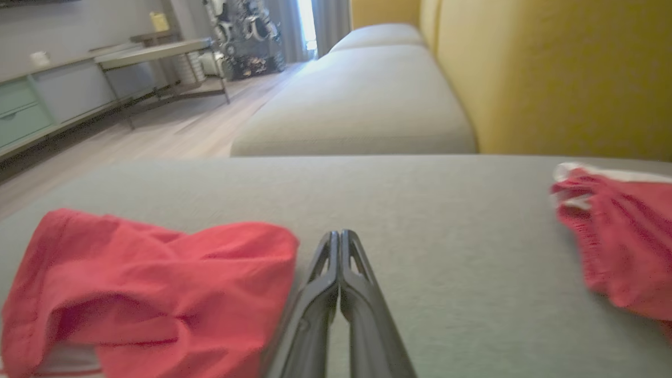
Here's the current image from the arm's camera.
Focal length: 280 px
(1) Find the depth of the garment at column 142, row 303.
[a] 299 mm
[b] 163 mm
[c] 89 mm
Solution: b
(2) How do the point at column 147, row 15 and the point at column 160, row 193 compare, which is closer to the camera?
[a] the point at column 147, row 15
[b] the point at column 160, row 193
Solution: b
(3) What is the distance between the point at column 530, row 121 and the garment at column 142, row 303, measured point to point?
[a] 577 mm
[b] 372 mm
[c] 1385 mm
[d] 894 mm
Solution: a
